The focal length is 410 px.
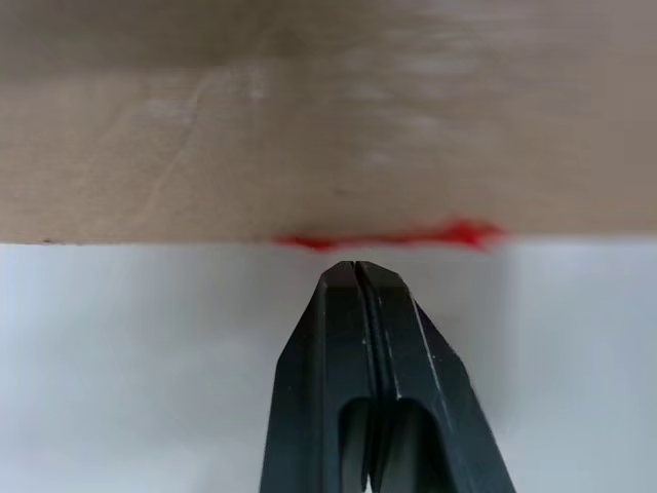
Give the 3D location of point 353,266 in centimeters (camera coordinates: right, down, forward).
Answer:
(0.5, 0.4, 8.1)

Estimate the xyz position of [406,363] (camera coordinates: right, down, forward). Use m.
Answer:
(0.012, 0.018, 0.062)

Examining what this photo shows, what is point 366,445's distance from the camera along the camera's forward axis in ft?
0.20

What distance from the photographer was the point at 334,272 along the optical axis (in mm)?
82

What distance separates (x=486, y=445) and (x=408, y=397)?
1.2 cm

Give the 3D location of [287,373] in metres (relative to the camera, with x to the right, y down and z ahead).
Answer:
(-0.006, 0.020, 0.063)

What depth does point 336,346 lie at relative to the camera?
0.06m

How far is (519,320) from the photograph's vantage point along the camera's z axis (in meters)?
0.11

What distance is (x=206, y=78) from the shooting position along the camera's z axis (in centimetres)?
7.3

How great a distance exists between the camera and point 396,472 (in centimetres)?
6.2

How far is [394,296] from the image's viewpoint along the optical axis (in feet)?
0.24

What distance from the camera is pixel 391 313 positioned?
69mm

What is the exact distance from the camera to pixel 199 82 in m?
0.07

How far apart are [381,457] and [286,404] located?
18 millimetres
